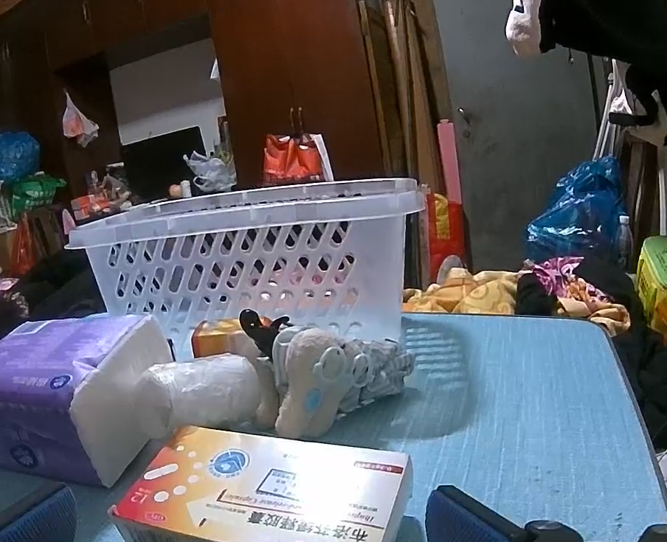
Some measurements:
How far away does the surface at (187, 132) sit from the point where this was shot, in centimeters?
Roughly 295.2 centimeters
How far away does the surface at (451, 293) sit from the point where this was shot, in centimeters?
Roughly 128.8 centimeters
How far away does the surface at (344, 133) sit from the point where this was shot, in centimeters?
Roughly 251.0 centimeters
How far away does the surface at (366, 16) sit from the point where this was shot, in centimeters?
Roughly 241.9 centimeters
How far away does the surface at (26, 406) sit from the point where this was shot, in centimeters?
Roughly 24.4 centimeters
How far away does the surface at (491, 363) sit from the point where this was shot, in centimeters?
Roughly 38.8 centimeters
